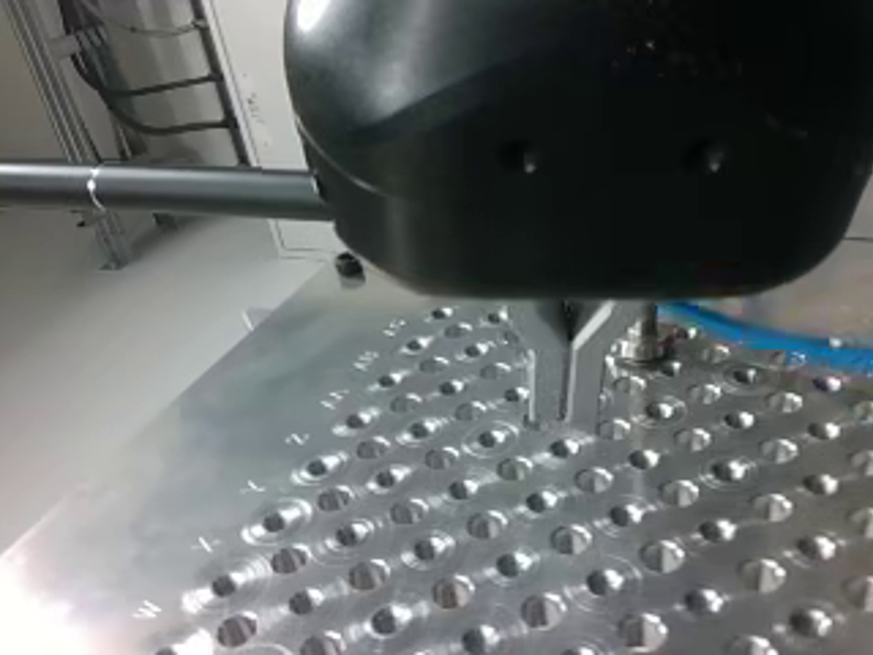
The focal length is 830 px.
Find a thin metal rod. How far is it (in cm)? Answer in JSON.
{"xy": [233, 192], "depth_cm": 49.8}
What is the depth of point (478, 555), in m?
0.183
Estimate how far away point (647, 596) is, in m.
0.168
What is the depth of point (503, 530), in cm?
18.9
